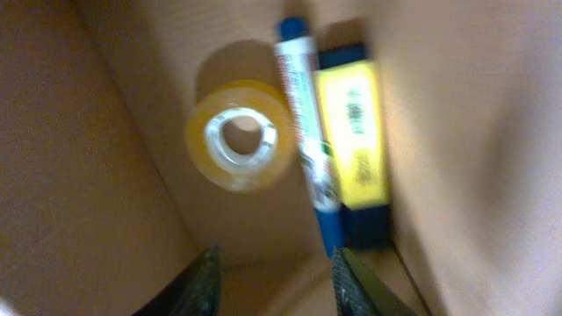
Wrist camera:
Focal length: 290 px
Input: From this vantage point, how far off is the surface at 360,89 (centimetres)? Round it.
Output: 14
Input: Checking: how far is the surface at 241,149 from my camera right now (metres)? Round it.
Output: 0.17
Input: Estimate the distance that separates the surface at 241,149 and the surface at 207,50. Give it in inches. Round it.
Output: 2
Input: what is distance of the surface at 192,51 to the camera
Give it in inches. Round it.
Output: 6
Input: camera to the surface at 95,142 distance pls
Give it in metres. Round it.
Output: 0.13
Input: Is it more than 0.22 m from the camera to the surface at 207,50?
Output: No
